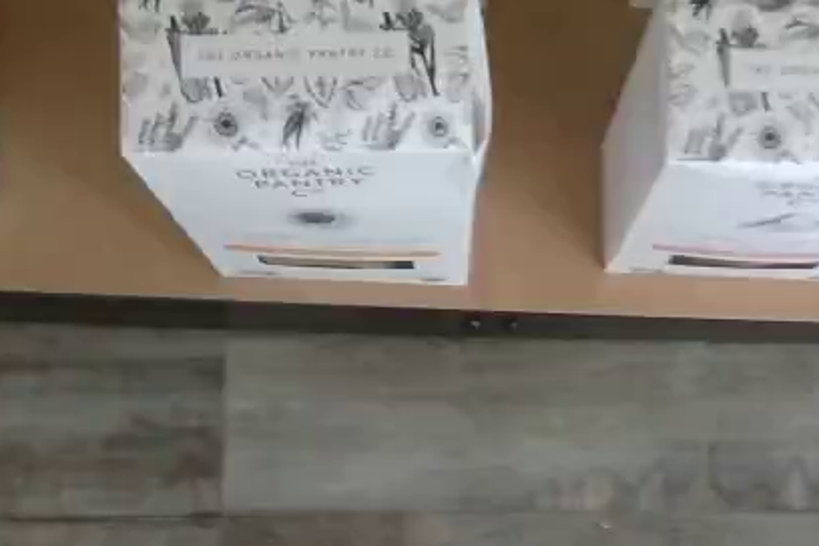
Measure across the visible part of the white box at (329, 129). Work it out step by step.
True size: about 12.3 cm
Edges: (120, 123), (488, 134)
Apparent size = sqrt((488 - 120)^2 + (134 - 123)^2) = 368 px
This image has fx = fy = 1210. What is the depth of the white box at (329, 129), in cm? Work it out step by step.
Distance = focal length * true size / apparent size = 1210 * 12.3 / 368 = 40.4 cm
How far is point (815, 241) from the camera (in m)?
0.52
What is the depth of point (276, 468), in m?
0.65
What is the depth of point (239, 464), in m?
0.65
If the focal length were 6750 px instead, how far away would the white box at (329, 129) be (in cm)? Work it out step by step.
Distance = focal length * true size / apparent size = 6750 * 12.3 / 368 = 225.6 cm
